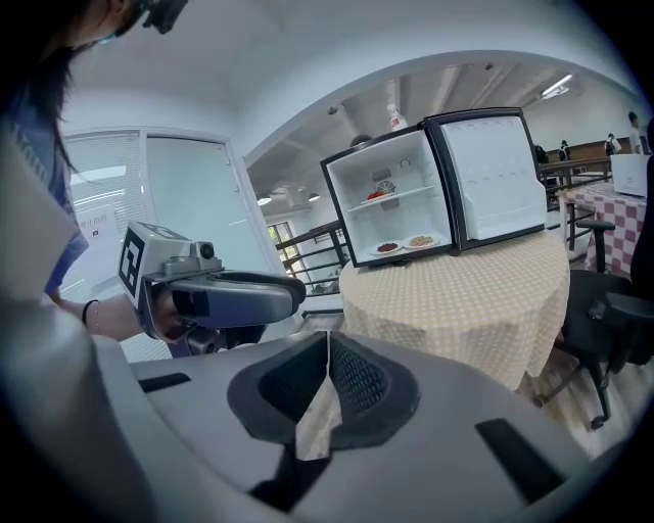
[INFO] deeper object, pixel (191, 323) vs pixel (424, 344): Pixel (424, 344).
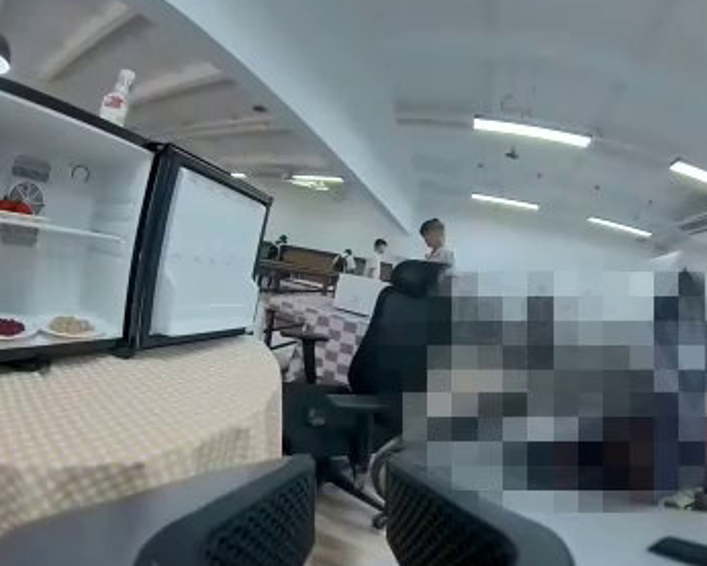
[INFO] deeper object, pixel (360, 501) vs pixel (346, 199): Pixel (346, 199).
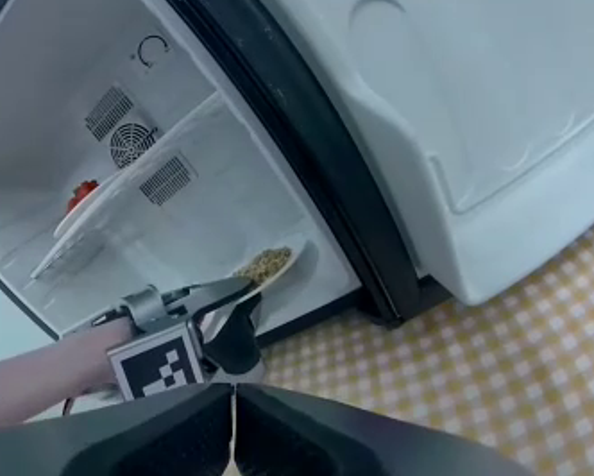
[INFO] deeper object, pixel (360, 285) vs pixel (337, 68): Pixel (360, 285).
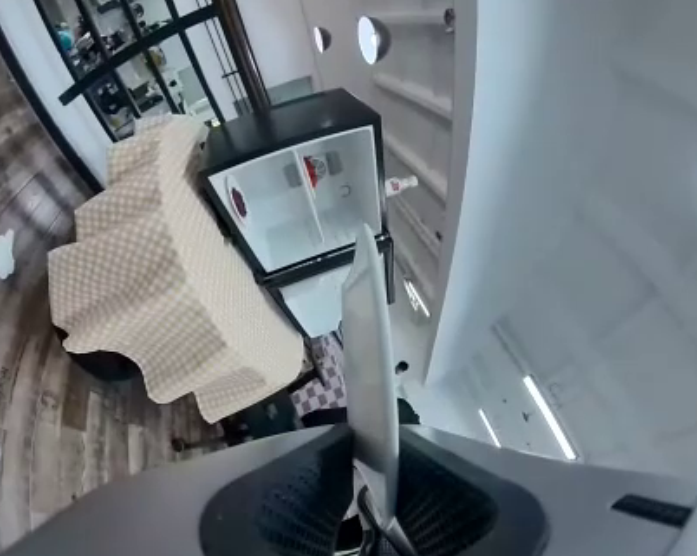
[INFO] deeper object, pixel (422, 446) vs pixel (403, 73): Pixel (403, 73).
